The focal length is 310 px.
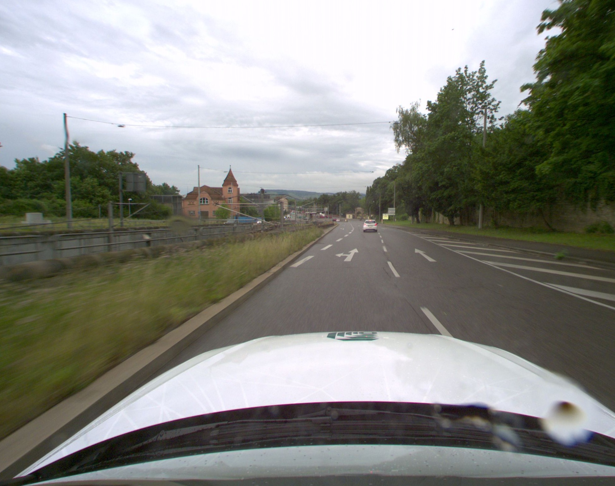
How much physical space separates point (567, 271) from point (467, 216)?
2629cm

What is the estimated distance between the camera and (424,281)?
7.23m

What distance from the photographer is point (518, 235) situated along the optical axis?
1944cm

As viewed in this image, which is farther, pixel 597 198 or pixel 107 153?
pixel 107 153

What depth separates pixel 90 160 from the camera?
61.2m

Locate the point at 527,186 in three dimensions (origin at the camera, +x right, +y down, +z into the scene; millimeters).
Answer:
(14442, -3563, 17967)

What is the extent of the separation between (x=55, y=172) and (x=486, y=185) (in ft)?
233

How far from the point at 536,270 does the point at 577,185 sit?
1471 centimetres

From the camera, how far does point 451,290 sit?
6.42 meters

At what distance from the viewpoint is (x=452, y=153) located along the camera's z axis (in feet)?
110

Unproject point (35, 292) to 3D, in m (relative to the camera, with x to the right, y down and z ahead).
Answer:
(-3.41, 0.59, 4.49)

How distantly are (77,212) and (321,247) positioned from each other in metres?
50.1

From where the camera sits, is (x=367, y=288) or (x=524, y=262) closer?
(x=367, y=288)

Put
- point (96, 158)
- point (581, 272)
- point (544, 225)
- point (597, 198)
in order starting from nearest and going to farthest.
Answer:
point (581, 272)
point (597, 198)
point (544, 225)
point (96, 158)

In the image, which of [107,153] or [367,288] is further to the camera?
[107,153]

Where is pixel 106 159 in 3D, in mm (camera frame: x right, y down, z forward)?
(-40085, -16964, 66918)

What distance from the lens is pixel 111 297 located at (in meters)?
4.88

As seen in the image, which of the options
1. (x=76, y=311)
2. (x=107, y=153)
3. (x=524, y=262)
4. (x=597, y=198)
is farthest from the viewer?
(x=107, y=153)

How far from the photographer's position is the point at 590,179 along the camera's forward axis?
53.0 feet

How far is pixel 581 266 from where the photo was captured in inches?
335

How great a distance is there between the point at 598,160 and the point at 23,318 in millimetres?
26326

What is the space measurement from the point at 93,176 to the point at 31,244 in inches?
1984

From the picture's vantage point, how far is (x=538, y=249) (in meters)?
12.1
